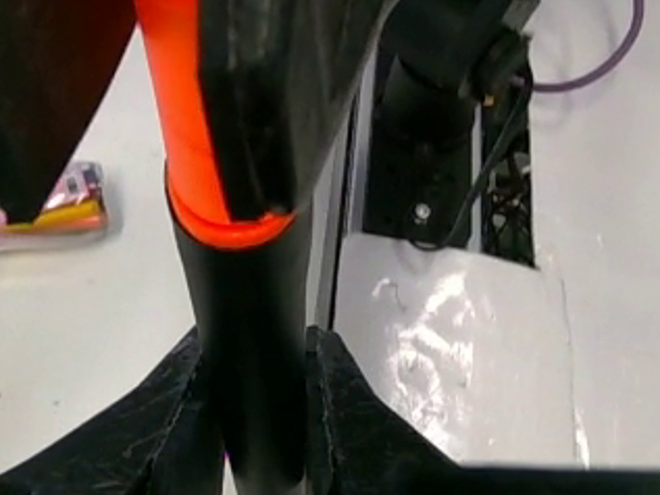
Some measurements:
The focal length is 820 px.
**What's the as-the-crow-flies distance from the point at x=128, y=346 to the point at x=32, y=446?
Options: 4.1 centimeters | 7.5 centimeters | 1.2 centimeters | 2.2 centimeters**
7.5 centimeters

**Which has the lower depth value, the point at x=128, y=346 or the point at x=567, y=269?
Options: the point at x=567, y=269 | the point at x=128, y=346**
the point at x=128, y=346

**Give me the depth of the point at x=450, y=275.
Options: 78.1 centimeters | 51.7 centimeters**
51.7 centimeters

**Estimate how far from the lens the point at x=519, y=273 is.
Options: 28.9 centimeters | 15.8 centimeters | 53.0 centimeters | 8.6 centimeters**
53.0 centimeters

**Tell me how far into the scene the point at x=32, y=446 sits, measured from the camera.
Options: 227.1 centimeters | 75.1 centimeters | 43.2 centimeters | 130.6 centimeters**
43.2 centimeters

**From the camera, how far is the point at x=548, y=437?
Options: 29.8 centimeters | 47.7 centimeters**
47.7 centimeters

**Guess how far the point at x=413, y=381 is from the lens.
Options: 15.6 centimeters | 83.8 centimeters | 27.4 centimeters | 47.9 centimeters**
47.9 centimeters

